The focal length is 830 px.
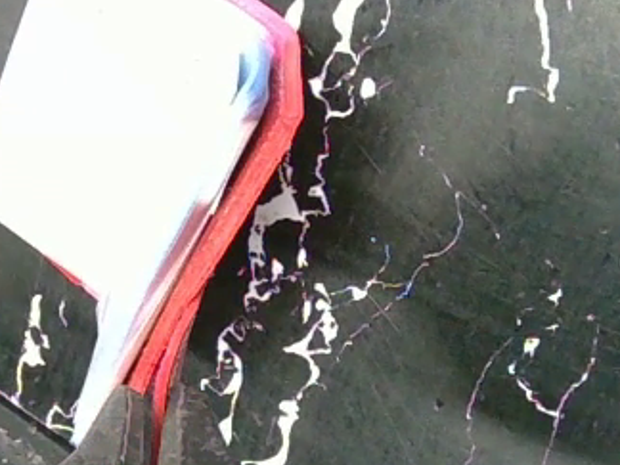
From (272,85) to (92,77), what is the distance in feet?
0.18

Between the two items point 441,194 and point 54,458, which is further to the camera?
point 54,458

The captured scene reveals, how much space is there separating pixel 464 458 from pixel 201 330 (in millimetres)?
83

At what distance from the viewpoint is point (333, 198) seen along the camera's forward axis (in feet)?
0.72

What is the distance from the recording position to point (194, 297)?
0.742 ft

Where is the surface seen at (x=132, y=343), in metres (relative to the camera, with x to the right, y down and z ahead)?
(-0.048, 0.030, 0.217)

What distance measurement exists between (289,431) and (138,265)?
0.06 metres

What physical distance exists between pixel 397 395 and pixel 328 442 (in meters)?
0.03

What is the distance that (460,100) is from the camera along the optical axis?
20.2 centimetres

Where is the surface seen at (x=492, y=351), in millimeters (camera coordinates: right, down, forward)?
(43, 29, 206)

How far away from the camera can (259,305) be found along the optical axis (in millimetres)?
234

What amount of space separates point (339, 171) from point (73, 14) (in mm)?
89

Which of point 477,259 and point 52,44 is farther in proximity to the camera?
point 52,44

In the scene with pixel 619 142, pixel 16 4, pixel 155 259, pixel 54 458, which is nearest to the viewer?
pixel 619 142

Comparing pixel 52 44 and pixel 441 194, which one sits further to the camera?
pixel 52 44

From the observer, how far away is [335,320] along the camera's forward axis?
223 millimetres

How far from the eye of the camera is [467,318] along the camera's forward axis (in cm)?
20.8

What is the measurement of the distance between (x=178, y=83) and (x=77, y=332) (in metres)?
0.10

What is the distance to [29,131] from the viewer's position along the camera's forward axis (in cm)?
24.4

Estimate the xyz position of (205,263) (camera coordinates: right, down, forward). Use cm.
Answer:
(-2.8, 0.8, 22.0)

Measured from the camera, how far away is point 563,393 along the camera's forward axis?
200 millimetres

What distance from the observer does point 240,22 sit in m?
0.22

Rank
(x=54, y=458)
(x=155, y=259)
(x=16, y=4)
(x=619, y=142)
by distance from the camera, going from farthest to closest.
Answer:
(x=54, y=458) > (x=16, y=4) > (x=155, y=259) > (x=619, y=142)
